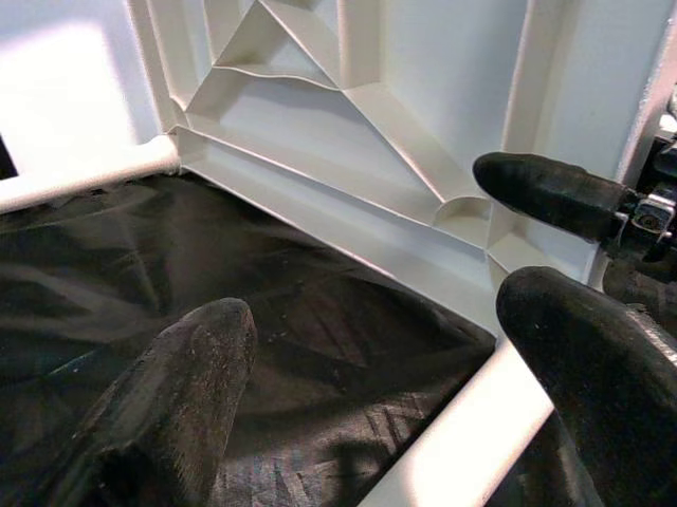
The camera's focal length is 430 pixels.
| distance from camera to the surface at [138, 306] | 12.3 inches. |
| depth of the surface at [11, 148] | 21.2 inches. |
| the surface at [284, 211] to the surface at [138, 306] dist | 5.8 inches. |
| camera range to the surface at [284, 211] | 15.5 inches. |
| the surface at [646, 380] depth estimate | 2.4 inches. |
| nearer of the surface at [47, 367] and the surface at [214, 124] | The surface at [47, 367]. |
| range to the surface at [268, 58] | 12.1 inches. |
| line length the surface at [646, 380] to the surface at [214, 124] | 17.4 inches. |
